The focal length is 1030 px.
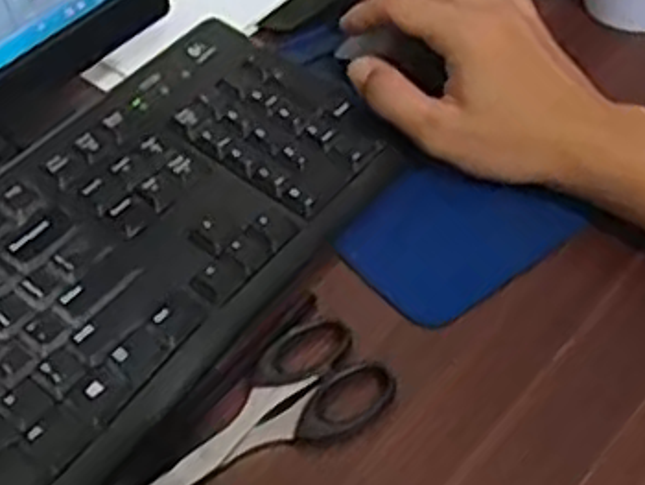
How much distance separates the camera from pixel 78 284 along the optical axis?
0.47 meters

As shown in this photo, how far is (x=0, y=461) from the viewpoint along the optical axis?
0.42m

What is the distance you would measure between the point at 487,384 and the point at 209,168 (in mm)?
177

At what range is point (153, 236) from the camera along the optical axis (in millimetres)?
491

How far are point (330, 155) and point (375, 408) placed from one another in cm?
14.0

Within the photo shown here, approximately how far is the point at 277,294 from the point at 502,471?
0.439 ft

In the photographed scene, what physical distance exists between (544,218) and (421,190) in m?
0.06

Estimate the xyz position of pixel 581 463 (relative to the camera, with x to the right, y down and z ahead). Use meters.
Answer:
(0.104, 0.089, 0.417)

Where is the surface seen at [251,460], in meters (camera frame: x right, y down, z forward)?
(-0.029, 0.090, 0.434)

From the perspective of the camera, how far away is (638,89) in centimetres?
63.2

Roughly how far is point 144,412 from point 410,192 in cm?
17.4

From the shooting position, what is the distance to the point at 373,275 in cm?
50.0

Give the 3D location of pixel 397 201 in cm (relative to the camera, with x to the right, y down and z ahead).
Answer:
(3.8, -2.1, 52.0)

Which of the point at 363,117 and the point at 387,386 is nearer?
the point at 387,386

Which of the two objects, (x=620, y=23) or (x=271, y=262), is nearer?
(x=271, y=262)

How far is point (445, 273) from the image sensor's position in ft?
1.63

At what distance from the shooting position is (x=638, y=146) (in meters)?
0.49

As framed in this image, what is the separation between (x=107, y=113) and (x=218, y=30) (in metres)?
0.09

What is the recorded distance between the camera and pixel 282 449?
0.44 m

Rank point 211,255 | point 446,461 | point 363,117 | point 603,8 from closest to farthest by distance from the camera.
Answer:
point 446,461 < point 211,255 < point 363,117 < point 603,8

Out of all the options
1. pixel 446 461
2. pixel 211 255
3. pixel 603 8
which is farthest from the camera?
pixel 603 8

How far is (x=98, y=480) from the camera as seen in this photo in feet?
1.40
